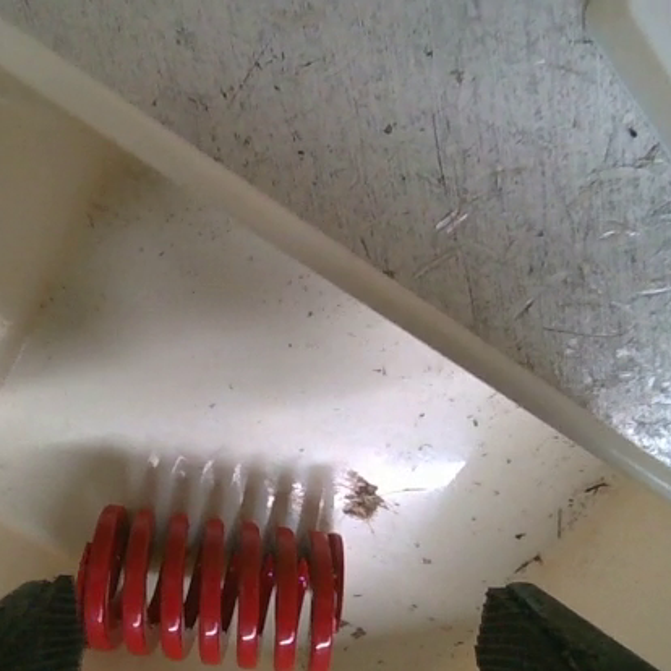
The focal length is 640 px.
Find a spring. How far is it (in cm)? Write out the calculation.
Location: (119, 616)
Endpoints: (79, 575), (341, 605)
Span in the image = sqrt((341 - 79)^2 + (605 - 575)^2) = 264 px
True span: about 5.3 cm
Depth = focal length * true span / span in the image = 640 * 5.3 / 264 = 12.8 cm
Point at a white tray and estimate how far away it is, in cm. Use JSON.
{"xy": [33, 315], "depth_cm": 13.1}
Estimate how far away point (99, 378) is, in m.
0.135
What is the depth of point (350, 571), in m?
0.151
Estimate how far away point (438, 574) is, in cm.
15.1
